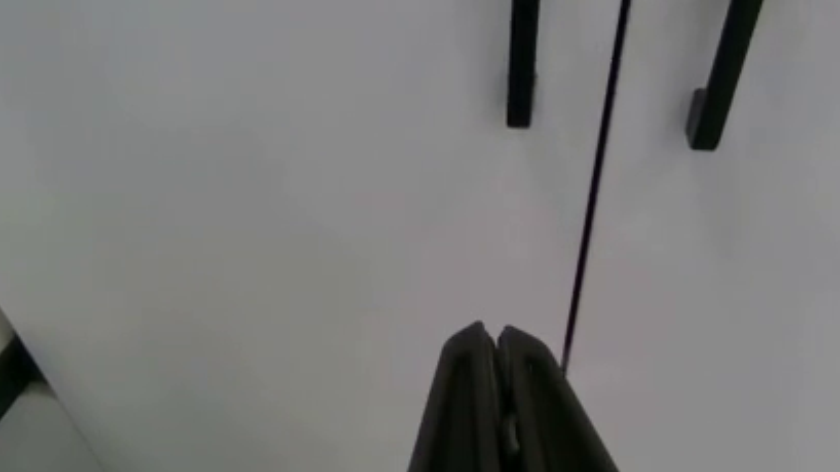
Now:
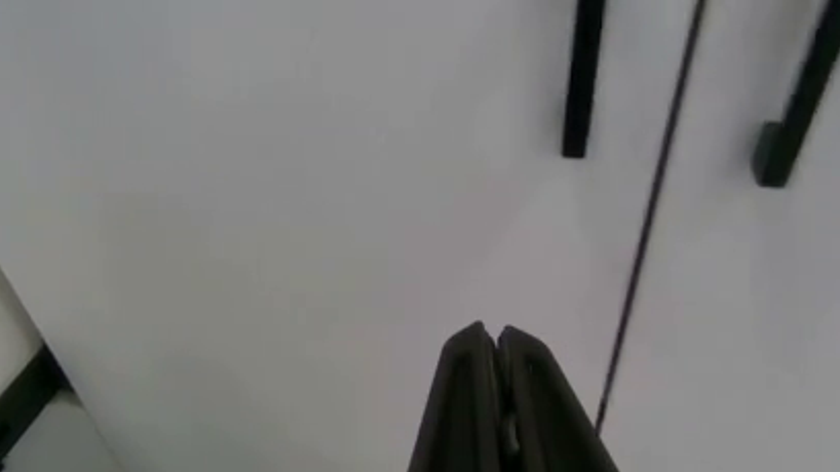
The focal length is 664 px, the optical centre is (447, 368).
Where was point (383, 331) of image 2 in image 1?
[348, 307]
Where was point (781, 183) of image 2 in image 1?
[712, 147]
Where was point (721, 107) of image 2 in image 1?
[655, 76]
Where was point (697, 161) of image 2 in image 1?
[635, 128]
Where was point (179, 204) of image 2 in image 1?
[144, 187]
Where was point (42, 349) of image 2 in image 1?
[13, 341]
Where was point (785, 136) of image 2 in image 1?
[712, 100]
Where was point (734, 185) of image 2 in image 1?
[670, 151]
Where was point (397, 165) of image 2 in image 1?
[353, 142]
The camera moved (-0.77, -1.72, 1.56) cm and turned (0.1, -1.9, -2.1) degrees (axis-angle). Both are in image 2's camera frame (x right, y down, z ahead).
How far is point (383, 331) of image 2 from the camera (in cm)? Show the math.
Match in image 1: (348, 307)
Lens distortion: small
Without the rotation = (348, 307) rotated by (-0.1, 1.9, 2.1) degrees = (373, 305)
Parallax in y = 305 - 331 = -26 px
Pixels from centre = 305 - 368 = -63 px
Depth = (focal length * move down - pixels from centre * move ahead) / parallax = (664 * (-1.72) - (-63) * 1.56) / (-26) = (-1142.08 - (-98.28)) / (-26) = -1043.8 / (-26) = 40.1 cm
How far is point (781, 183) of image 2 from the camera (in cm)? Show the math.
Match in image 1: (712, 147)
Lens distortion: small
Without the rotation = (712, 147) rotated by (-0.1, 1.9, 2.1) degrees = (746, 156)
Parallax in x = 746 - 781 = -35 px
Pixels from centre = 746 - 447 = 299 px
Depth = (focal length * move right - pixels from centre * move ahead) / parallax = (664 * (-0.77) - 299 * 1.56) / (-35) = (-511.28 - 466.44) / (-35) = -977.72 / (-35) = 27.9 cm
